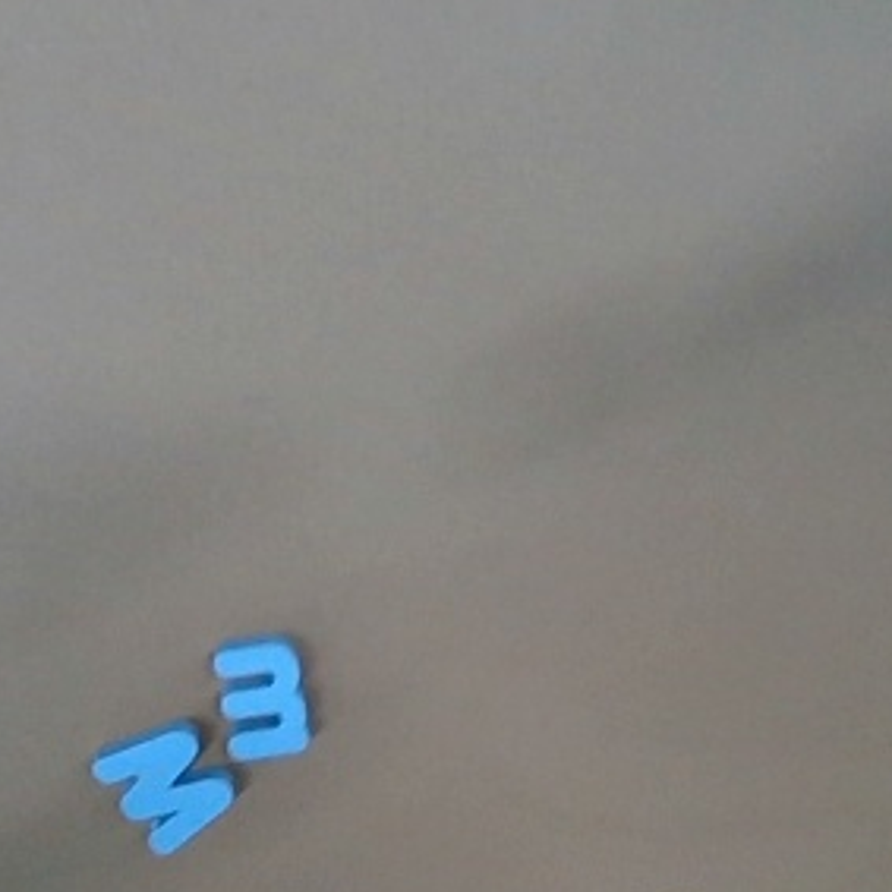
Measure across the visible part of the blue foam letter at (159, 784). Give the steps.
Physical span ≈ 2.7 cm
Endpoints: (123, 813), (198, 755)
Span in the image = √((198 − 123)² + (813 − 755)²) = 95 px
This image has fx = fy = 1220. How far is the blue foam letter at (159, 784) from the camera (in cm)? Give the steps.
Depth = focal length × physical span / span in the image = 1220 × 2.7 / 95 = 34.7 cm
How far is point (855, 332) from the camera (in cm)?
34.6
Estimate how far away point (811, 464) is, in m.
0.357
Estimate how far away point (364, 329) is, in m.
0.333
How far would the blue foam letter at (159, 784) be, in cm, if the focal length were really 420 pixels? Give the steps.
Depth = focal length × physical span / span in the image = 420 × 2.7 / 95 = 11.9 cm
